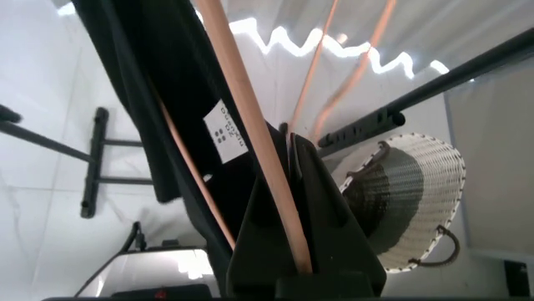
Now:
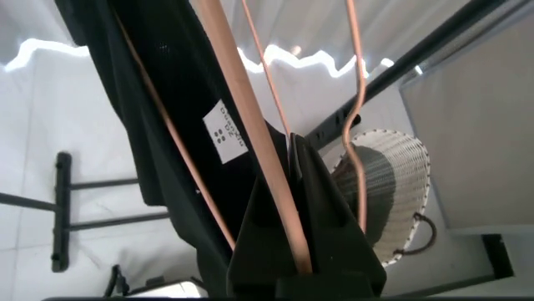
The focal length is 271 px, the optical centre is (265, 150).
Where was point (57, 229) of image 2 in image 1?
[89, 179]
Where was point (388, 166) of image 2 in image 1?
[418, 173]
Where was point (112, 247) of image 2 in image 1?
[135, 205]
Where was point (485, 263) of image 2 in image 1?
[501, 286]
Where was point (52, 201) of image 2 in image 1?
[88, 152]
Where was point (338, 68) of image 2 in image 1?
[382, 63]
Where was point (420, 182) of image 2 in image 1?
[451, 195]
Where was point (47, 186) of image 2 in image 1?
[85, 138]
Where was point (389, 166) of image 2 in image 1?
[419, 173]
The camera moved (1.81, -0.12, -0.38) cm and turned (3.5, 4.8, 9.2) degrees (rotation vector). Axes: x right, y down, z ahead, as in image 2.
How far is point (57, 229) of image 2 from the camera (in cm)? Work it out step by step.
Match in image 1: (89, 179)
Lens distortion: small
With the camera's turn undone = (89, 179) rotated by (-3.5, -4.8, -9.2) degrees = (61, 230)
Disparity in x = 61 - 57 = 4 px, too small to triangulate
Depth by eye ≈ 88.0 cm
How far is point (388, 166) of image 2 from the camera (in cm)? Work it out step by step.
Match in image 1: (418, 173)
Lens distortion: small
With the camera's turn undone = (418, 173) rotated by (-3.5, -4.8, -9.2) degrees = (393, 166)
Disparity in x = 393 - 388 = 5 px, too small to triangulate
Depth by eye ≈ 97.9 cm
